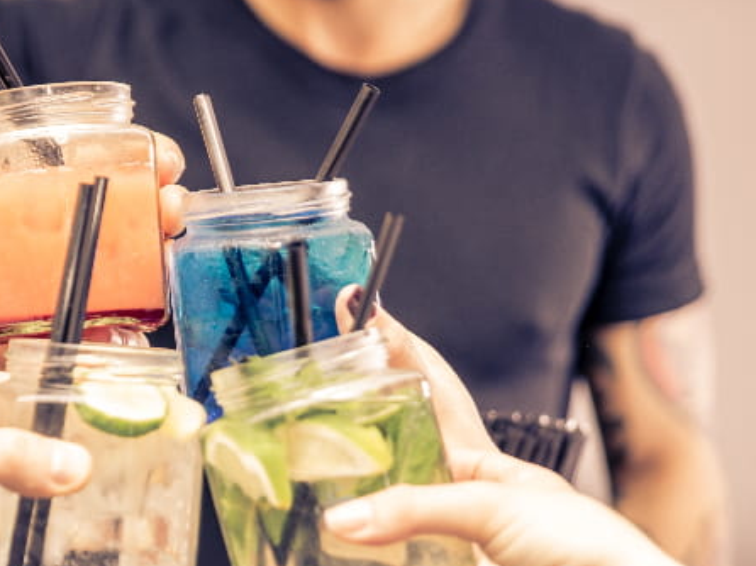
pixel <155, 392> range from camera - 28.1 in
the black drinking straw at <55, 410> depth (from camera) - 27.9 in
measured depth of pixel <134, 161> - 31.2 in
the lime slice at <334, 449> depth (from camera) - 27.1 in
